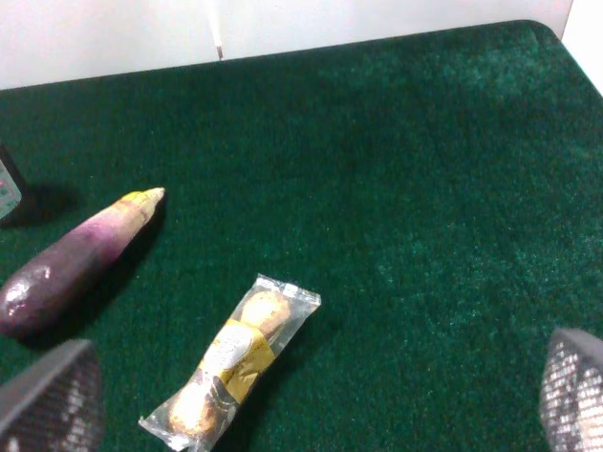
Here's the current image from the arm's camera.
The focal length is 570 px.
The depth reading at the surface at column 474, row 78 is 0.62 meters.
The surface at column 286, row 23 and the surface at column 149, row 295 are 0.36 meters apart.
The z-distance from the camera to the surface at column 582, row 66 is 0.64 meters.
